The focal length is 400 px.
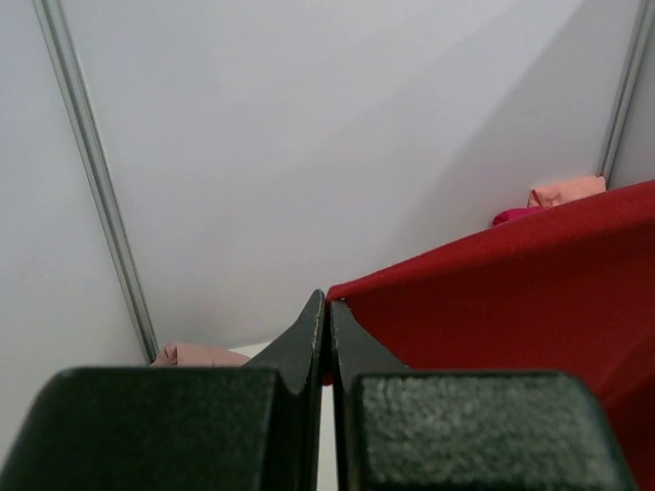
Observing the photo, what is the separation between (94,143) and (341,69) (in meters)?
0.481

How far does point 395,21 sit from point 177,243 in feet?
2.068

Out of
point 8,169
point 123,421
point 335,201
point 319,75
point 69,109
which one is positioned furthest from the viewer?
point 335,201

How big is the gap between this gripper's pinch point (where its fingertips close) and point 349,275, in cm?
83.8

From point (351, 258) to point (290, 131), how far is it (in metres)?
0.332

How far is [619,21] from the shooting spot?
901 mm

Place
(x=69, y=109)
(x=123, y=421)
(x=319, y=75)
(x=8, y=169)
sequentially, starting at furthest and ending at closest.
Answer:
(x=319, y=75) → (x=69, y=109) → (x=8, y=169) → (x=123, y=421)

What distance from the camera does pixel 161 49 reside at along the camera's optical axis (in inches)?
27.40

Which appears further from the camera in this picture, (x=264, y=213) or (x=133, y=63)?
(x=264, y=213)

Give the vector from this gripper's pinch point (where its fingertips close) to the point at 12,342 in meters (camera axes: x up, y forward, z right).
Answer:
(-0.089, 0.304, -0.363)

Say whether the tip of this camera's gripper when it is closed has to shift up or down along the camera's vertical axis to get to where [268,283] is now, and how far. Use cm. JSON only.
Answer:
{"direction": "down", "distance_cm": 6.4}

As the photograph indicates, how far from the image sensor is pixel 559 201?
3.364 feet

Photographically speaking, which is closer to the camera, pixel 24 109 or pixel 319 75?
pixel 24 109

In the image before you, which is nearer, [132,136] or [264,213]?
[132,136]

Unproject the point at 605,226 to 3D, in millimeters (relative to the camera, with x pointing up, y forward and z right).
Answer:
(9, 161, 112)

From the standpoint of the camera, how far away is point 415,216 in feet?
3.169

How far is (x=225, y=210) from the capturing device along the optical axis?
2.758 ft

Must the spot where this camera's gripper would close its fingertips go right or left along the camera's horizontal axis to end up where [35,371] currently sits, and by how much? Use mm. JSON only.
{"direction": "left", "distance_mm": 360}

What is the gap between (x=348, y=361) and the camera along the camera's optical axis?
0.082 metres

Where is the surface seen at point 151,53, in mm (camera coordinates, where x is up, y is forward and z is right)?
(342, 694, -314)

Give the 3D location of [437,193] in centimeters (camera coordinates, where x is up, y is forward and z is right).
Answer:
(13.2, 95.8, 25.5)

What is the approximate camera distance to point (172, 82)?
2.366 ft

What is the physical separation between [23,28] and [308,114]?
1.520ft

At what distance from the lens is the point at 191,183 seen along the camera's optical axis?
80.2 cm

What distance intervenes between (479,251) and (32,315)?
0.554m

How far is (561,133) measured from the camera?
981 millimetres

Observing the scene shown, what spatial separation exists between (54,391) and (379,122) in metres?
0.874
